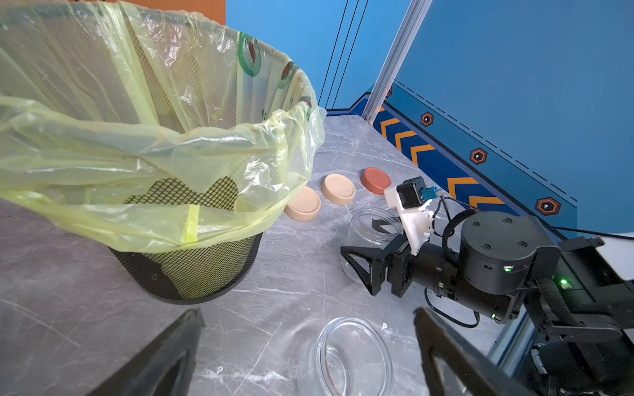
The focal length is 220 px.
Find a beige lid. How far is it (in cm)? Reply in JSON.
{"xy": [337, 188], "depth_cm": 51.9}
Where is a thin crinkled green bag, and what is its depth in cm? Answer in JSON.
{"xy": [142, 96], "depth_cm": 25.0}
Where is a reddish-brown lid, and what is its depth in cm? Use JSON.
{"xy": [375, 179], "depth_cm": 58.7}
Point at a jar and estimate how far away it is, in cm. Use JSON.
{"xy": [375, 226], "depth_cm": 43.5}
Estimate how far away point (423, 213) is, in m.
0.30
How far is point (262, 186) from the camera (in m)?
0.16
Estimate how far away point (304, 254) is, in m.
0.40
